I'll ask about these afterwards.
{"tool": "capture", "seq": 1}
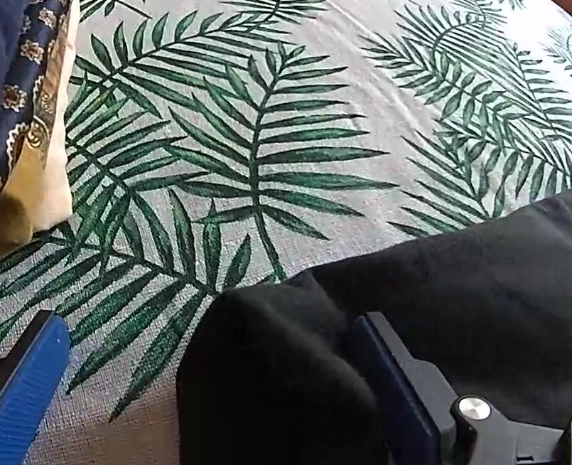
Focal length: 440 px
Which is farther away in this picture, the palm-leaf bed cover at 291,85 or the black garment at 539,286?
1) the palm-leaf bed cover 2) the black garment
1)

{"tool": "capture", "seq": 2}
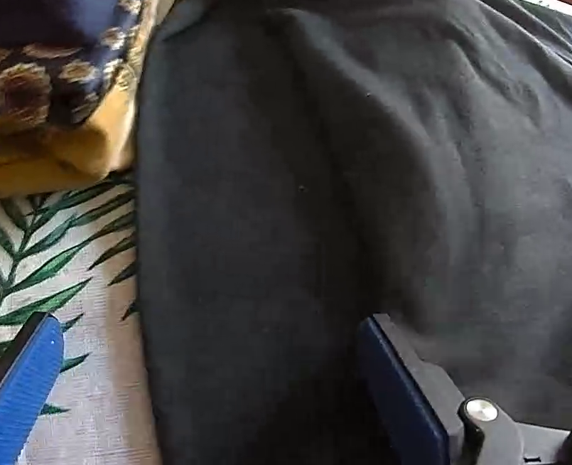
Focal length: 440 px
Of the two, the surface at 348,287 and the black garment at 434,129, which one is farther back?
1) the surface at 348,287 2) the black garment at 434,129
2)

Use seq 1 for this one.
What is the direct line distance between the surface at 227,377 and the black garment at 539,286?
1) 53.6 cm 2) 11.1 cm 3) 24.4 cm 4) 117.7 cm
2)

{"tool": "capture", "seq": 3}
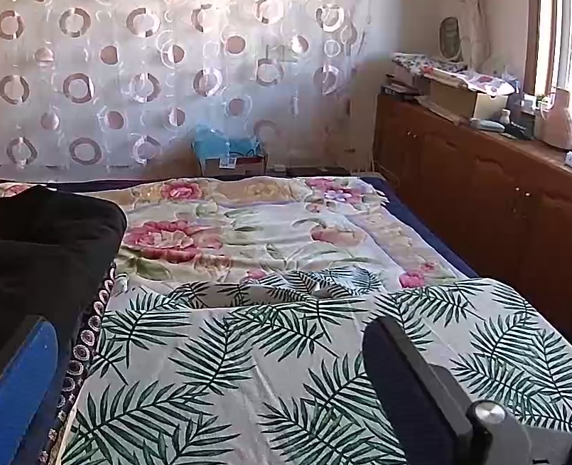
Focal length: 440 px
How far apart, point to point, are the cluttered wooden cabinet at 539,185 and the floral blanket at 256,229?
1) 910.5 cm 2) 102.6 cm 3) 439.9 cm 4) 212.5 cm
2)

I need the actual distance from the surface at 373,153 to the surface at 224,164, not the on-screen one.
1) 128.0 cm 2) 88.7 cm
2)

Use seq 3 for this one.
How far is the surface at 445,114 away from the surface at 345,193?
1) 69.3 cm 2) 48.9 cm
1)

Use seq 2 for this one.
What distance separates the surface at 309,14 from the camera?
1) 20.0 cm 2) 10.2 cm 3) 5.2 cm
1)

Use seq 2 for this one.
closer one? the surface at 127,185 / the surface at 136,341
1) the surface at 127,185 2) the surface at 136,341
2)

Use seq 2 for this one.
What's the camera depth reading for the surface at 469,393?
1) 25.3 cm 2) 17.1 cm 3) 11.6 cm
3)

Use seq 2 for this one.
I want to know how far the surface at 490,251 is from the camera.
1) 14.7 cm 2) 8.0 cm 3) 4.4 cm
1)

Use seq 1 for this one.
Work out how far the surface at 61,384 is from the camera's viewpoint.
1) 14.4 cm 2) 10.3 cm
2)

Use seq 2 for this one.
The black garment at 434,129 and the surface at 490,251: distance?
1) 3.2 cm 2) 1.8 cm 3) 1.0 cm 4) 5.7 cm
4)

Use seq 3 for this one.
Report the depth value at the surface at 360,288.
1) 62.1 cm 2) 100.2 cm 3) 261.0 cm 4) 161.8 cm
2)

